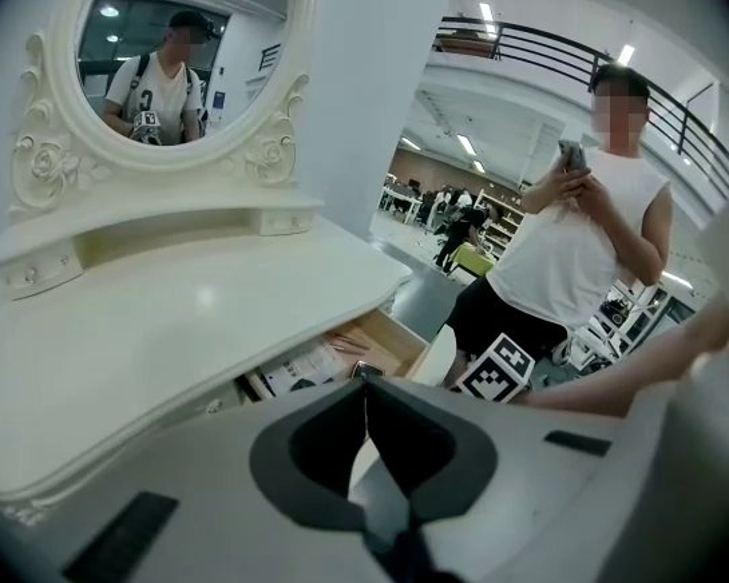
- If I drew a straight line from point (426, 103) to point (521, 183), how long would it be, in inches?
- about 118.6 in
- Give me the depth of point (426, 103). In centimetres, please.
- about 279.3 cm
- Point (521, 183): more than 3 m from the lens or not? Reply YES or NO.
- YES
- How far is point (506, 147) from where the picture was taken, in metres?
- about 3.107 m
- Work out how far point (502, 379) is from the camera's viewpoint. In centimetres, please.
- about 21.0 cm
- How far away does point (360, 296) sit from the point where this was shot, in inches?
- about 15.5 in
